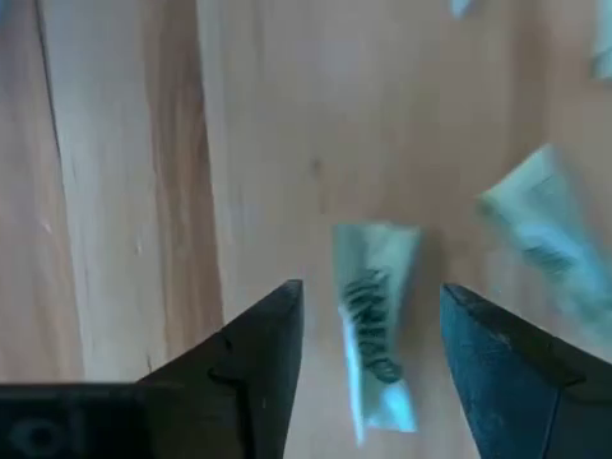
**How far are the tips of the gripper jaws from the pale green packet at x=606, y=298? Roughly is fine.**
Around 0.07 metres, I'd say.

